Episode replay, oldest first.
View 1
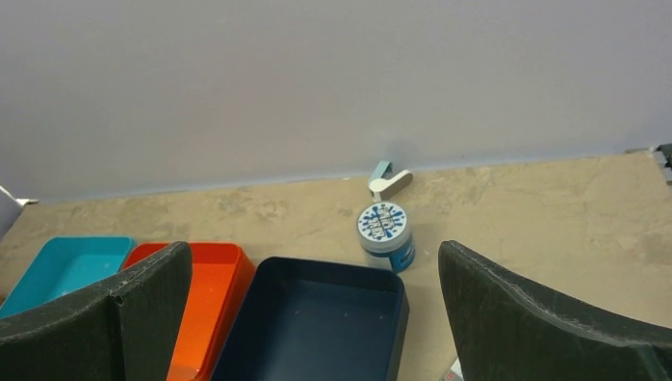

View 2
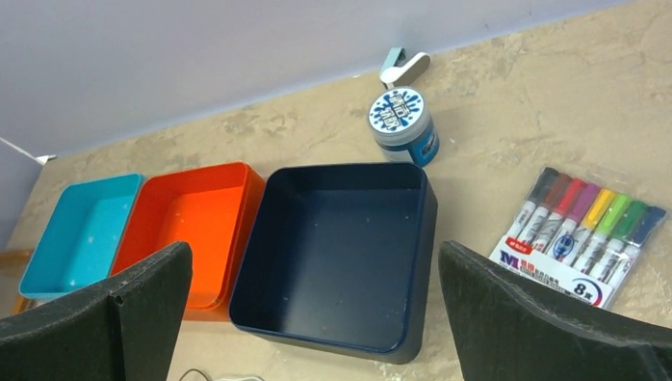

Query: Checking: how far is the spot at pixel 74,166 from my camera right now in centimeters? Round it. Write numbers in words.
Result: seventy-eight centimetres
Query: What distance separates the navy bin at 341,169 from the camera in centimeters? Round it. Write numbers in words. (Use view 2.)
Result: forty-six centimetres
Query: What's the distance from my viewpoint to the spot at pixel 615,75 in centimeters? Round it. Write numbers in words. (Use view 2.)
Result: forty-four centimetres
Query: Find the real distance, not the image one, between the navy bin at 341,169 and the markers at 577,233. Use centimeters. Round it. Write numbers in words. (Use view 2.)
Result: twenty-three centimetres
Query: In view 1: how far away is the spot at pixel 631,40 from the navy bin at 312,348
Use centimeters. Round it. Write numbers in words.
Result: forty-nine centimetres
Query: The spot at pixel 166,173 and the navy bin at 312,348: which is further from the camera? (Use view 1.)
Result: the spot at pixel 166,173
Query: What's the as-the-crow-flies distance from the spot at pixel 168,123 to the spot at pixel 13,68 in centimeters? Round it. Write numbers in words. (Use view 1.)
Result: twenty-three centimetres
